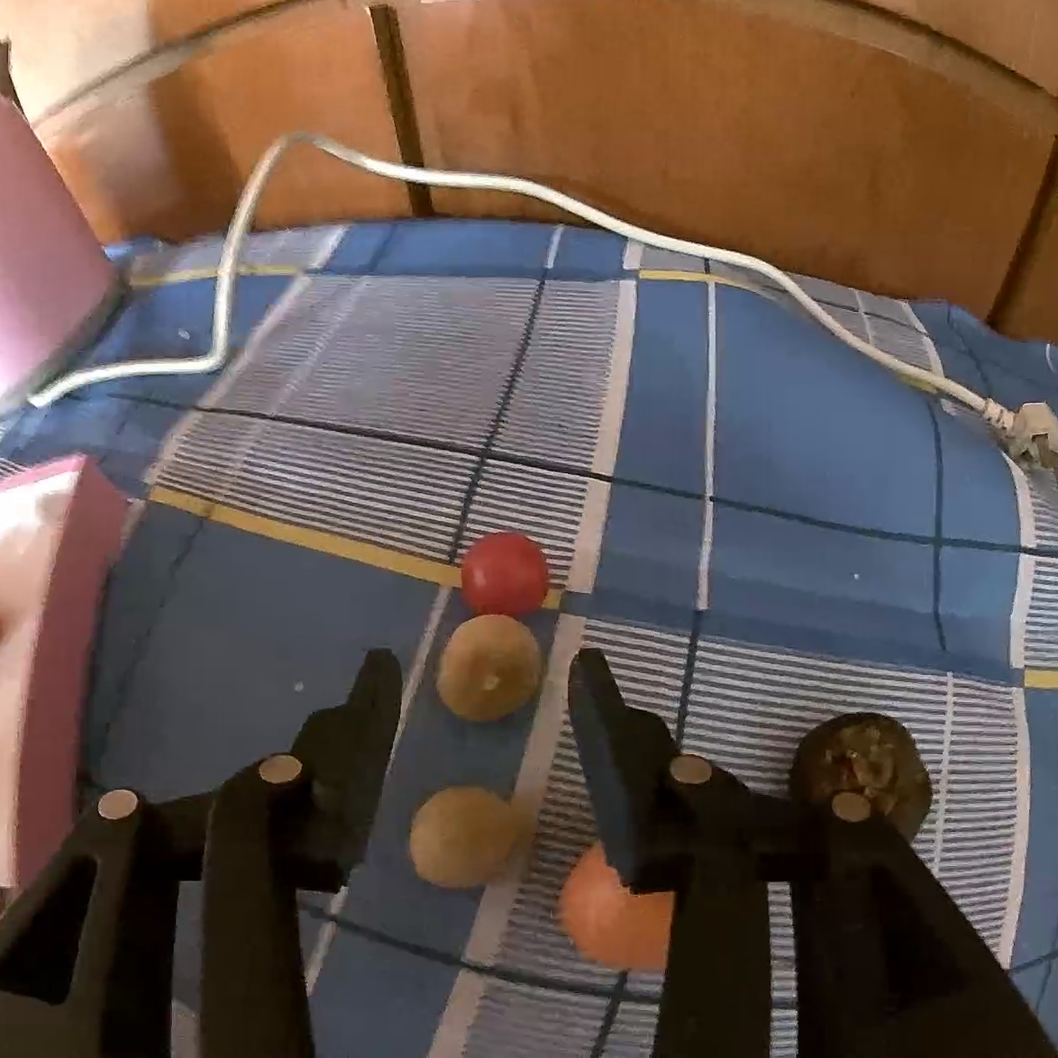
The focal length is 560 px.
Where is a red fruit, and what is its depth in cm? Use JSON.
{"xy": [506, 574], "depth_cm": 14.9}
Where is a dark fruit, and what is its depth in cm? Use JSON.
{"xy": [861, 766], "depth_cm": 10.4}
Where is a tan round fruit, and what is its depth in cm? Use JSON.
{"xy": [489, 667], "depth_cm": 13.4}
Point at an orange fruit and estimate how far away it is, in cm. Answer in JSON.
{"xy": [609, 915], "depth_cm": 8.8}
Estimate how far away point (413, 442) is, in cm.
20.0
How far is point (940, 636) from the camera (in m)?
0.14
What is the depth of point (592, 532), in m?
0.17
